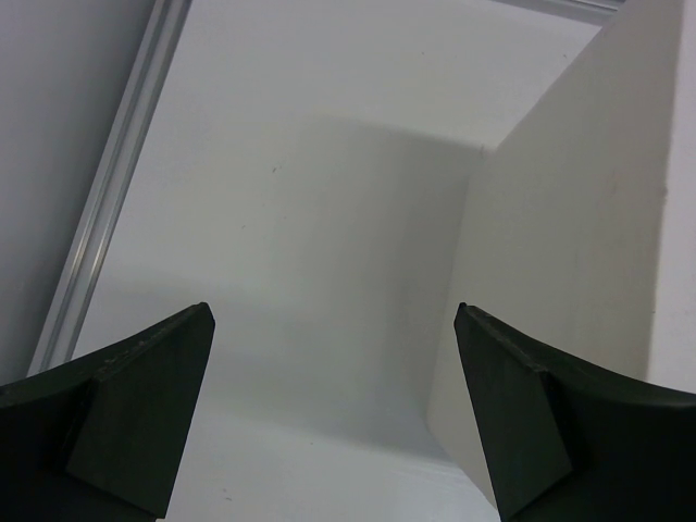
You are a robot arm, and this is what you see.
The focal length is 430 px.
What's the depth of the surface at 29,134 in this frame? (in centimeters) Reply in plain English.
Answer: Relative to the camera, the surface at 29,134 sits at a depth of 40.8 centimeters.
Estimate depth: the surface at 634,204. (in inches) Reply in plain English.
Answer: Along the camera's viewing axis, the surface at 634,204 is 6.2 inches out.
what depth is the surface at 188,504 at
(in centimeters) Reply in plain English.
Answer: The surface at 188,504 is at a depth of 37.5 centimeters.
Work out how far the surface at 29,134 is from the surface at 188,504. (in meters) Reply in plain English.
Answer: The straight-line distance between the surface at 29,134 and the surface at 188,504 is 0.379 meters.
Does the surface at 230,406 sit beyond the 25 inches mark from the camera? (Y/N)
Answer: N
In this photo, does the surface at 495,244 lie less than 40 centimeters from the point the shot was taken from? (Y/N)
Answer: Y
